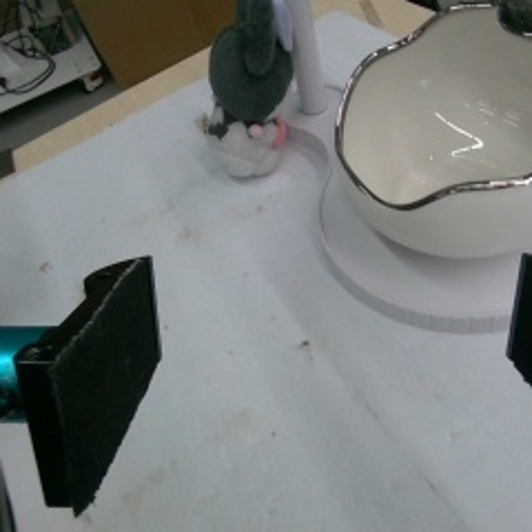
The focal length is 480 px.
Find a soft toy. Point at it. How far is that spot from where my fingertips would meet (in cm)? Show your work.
Where the fingertips would meet: pixel (321, 293), depth ≈ 11.2 cm
Soft toy: pixel (249, 60), depth ≈ 28.3 cm
Forward = object depth - fingertip depth = 28.3 - 11.2 = 17.1 cm
Right of the fingertips ≈ -2.9 cm
Down from the fingertips ≈ -12.7 cm
Distance = √(forward² + right² + down²) = √(17.1² + (-2.9)² + (-12.7)²) = 21.5 cm
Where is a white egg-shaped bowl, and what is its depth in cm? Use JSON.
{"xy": [477, 116], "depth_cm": 28.0}
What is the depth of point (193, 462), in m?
0.240
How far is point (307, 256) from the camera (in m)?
0.305
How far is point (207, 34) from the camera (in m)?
1.779
